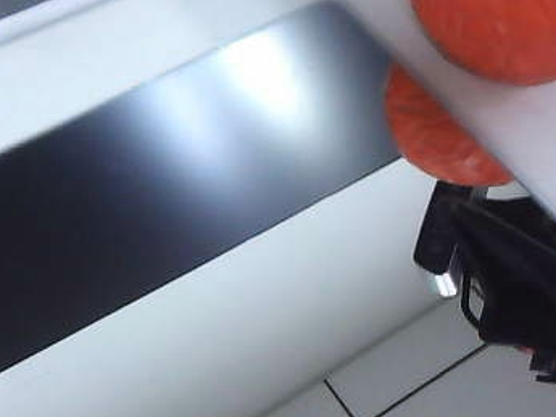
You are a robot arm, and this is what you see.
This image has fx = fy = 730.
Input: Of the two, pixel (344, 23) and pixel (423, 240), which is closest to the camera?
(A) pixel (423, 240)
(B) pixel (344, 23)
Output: A
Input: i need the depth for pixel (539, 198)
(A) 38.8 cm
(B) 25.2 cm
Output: B
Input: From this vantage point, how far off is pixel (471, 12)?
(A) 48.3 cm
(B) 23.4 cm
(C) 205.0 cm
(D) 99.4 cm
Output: B
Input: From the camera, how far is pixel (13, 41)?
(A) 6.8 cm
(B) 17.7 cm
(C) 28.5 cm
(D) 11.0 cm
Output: C
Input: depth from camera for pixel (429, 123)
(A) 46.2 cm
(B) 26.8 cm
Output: B
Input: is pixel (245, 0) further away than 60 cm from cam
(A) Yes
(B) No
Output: B
